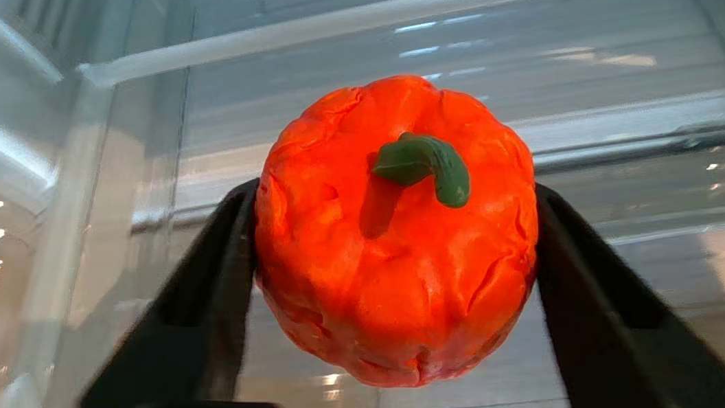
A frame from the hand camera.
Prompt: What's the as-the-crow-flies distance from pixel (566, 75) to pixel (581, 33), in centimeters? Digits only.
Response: 3.2

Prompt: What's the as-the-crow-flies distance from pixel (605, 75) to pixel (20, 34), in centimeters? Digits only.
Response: 37.4

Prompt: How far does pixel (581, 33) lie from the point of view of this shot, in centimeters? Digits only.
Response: 31.4

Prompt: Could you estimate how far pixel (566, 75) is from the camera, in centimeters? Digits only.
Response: 31.5

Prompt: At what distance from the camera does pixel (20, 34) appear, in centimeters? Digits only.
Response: 25.2

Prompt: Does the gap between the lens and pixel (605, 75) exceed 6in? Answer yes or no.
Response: Yes.

